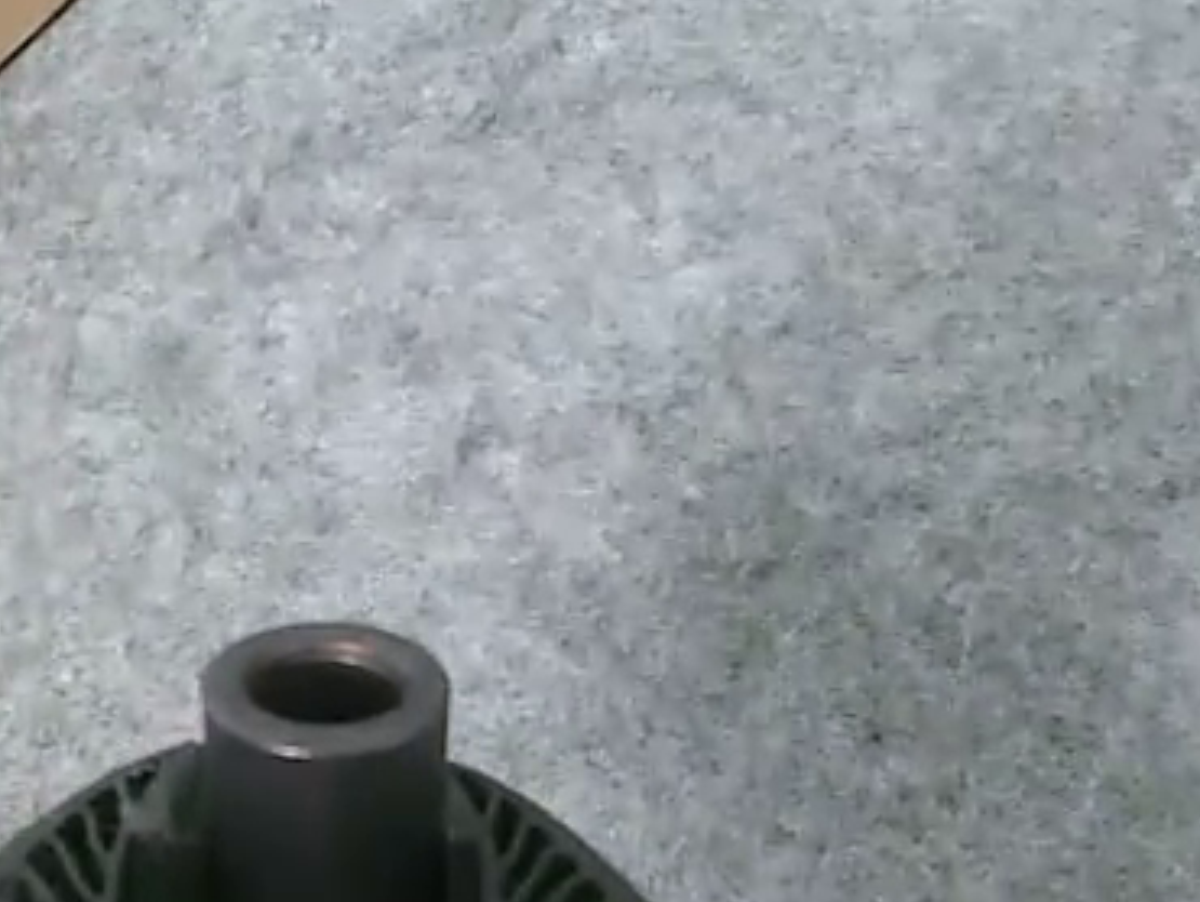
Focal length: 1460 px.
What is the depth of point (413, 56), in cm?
29.1
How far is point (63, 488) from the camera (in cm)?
27.7
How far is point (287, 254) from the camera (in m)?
0.282
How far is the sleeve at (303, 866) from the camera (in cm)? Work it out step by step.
True span ≈ 1.9 cm
Opposite edges: (209, 866), (445, 866)
Apparent span = 445 − 209 = 236 px
Distance from the camera = focal length × true span / apparent span = 1460 × 1.9 / 236 = 11.8 cm
